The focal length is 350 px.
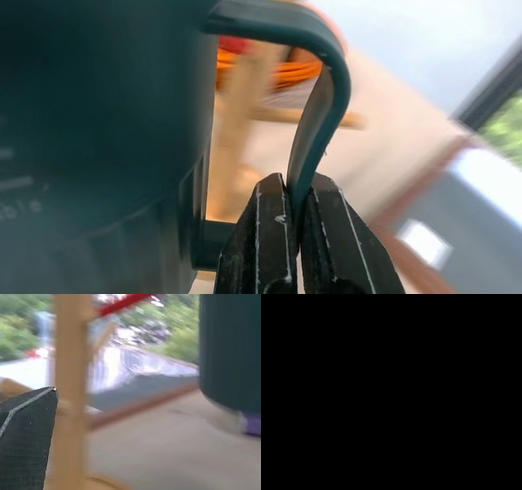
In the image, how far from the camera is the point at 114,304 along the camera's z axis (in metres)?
0.193

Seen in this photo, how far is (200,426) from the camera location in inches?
19.02

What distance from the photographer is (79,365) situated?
0.212 metres

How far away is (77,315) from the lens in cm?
19.6

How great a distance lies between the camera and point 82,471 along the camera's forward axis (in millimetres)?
255

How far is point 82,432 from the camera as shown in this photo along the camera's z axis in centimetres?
23.7

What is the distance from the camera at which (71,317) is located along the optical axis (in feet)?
0.654

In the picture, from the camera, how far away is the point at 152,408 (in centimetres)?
53.0

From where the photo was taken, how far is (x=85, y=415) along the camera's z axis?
0.759 ft
